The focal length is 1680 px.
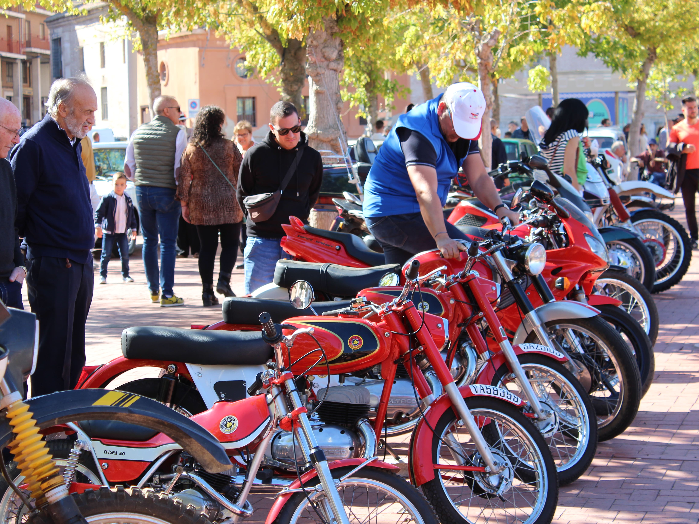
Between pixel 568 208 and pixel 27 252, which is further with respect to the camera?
pixel 568 208

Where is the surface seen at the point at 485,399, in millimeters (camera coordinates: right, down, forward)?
(553, 561, 6859)

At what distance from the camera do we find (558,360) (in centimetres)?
805

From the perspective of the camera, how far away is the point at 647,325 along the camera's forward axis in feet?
39.7

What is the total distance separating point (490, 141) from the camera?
31.0 meters

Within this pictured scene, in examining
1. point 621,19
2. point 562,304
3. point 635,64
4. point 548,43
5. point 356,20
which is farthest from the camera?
point 635,64

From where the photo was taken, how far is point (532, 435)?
683cm

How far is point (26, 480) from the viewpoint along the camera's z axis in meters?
4.58

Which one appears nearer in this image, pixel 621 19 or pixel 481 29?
pixel 481 29

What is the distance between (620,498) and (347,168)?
45.0ft

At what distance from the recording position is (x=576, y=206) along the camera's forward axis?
37.5ft

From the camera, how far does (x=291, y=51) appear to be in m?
35.2

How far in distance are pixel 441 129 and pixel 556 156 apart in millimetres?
6474

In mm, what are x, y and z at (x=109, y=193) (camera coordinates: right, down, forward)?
(-3033, -860, 21168)

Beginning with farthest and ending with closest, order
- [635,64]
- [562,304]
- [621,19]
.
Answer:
[635,64] > [621,19] > [562,304]

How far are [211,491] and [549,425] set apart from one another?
99.3 inches

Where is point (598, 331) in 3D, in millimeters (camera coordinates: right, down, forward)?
(1319, 371, 8899)

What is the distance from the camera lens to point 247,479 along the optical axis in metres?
5.95

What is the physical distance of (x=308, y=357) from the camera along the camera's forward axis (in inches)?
274

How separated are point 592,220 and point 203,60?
6440 centimetres

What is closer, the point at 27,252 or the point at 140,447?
the point at 140,447

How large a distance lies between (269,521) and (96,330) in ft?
33.9

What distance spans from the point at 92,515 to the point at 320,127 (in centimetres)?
1825
